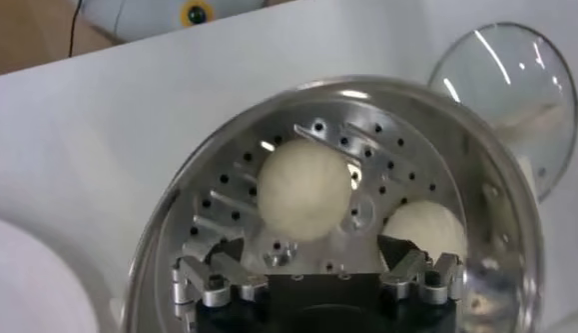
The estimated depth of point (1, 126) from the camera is 34.5 cm.
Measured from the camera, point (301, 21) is 41.2 cm away.
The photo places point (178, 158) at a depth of 38.7 cm.
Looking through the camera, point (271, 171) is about 23.8 cm away.
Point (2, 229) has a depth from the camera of 33.5 cm.
